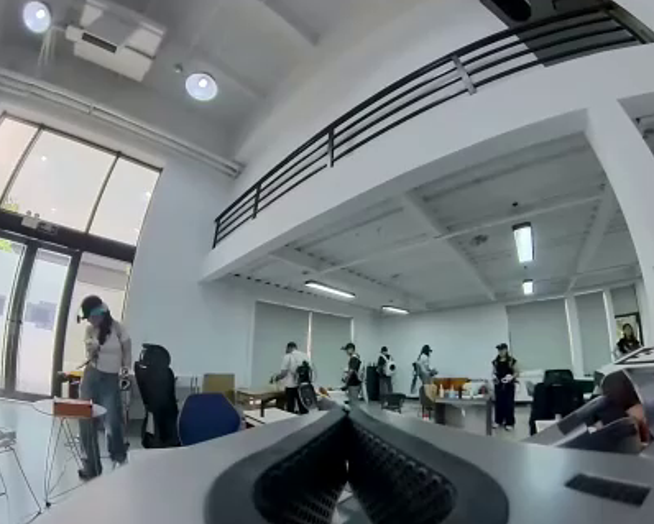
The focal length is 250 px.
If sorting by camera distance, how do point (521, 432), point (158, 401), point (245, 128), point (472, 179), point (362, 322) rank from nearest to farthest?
point (158, 401), point (472, 179), point (521, 432), point (245, 128), point (362, 322)

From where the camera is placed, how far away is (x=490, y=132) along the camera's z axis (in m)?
1.28

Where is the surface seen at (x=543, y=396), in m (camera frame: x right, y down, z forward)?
(2.286, 1.376, 1.839)

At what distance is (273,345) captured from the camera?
16.363ft

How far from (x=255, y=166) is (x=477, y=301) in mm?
5622

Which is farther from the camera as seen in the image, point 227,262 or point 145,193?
point 145,193

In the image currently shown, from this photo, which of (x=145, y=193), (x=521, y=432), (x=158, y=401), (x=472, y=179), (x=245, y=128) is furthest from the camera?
(x=245, y=128)

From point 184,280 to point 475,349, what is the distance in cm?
626.1

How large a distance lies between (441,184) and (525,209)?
40.42 inches

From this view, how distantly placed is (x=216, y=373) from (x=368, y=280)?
327.6 cm

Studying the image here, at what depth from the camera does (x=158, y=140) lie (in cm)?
377.6

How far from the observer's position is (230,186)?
16.517 feet

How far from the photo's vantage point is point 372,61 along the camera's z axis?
2.61m

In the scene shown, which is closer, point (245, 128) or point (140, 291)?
point (140, 291)

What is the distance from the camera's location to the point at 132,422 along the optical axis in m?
2.57

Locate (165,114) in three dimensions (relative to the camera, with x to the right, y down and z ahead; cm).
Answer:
(-298.1, -278.5, 389.2)

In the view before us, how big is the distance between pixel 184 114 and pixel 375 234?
436.9cm

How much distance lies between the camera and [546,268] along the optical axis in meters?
3.65

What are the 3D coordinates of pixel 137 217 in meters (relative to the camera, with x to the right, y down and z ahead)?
(-3.324, -0.845, 3.823)

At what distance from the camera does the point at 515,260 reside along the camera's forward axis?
3.44 meters

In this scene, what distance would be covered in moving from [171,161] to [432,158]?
15.425ft

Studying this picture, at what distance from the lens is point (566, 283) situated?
4248 mm

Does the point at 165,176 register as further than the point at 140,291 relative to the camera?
Yes
